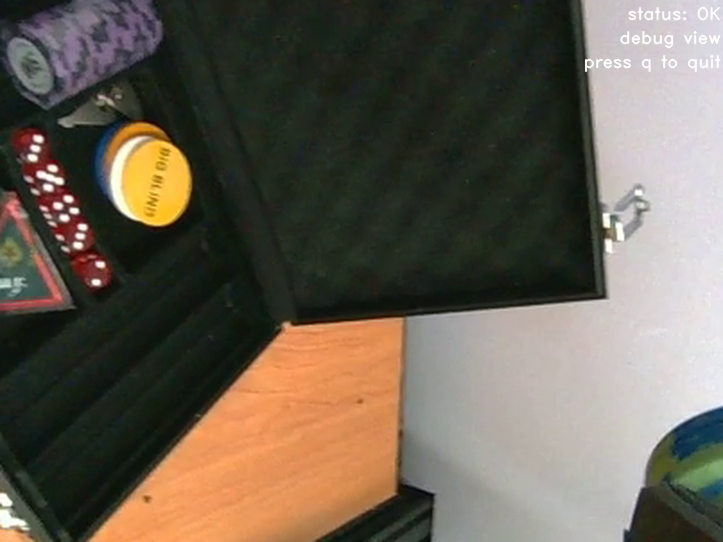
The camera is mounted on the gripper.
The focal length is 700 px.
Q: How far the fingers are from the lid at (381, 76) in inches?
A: 12.8 inches
